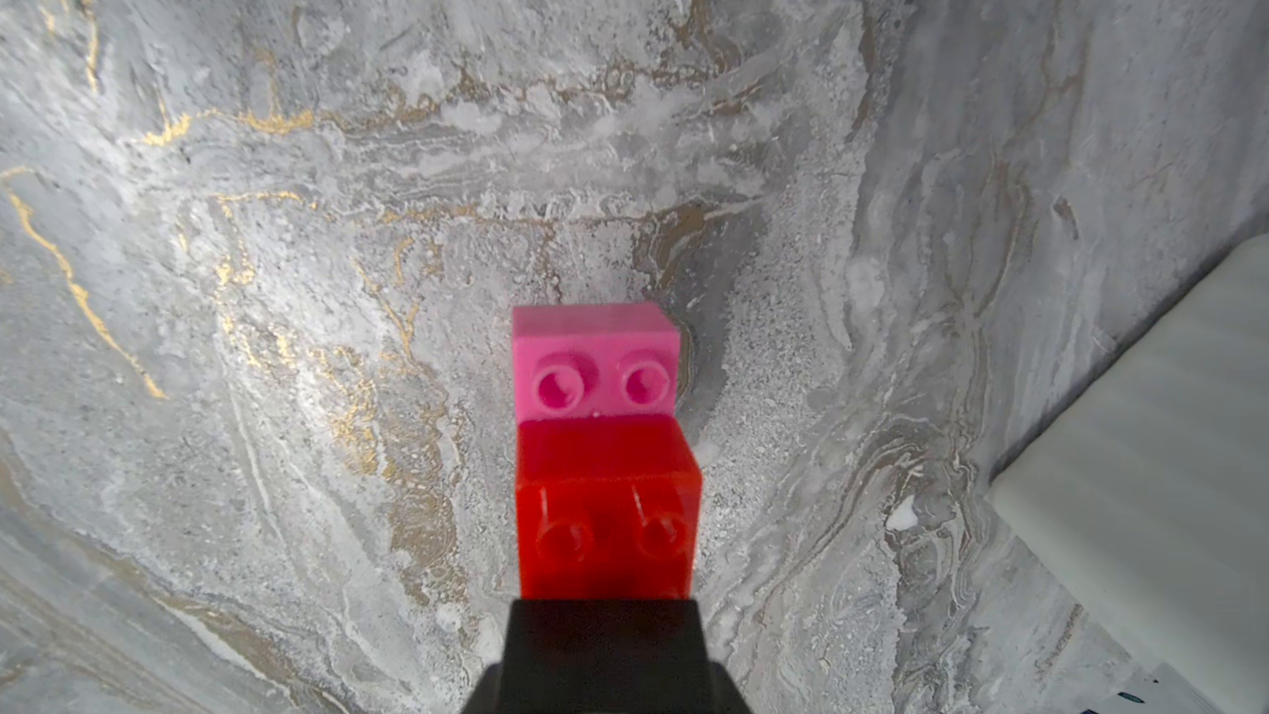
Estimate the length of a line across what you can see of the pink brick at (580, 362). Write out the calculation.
Physical span: about 3.4 cm
Edge pixels: (513, 365), (678, 359)
Apparent span = sqrt((678 - 513)^2 + (365 - 359)^2) = 165 px
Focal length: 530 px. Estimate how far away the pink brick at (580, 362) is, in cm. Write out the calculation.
Distance = focal length * physical span / apparent span = 530 * 3.4 / 165 = 10.9 cm
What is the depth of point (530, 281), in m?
0.188
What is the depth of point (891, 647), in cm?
33.1
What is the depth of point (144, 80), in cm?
14.2
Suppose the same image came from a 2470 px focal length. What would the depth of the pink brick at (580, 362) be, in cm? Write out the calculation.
Distance = focal length * physical span / apparent span = 2470 * 3.4 / 165 = 50.9 cm
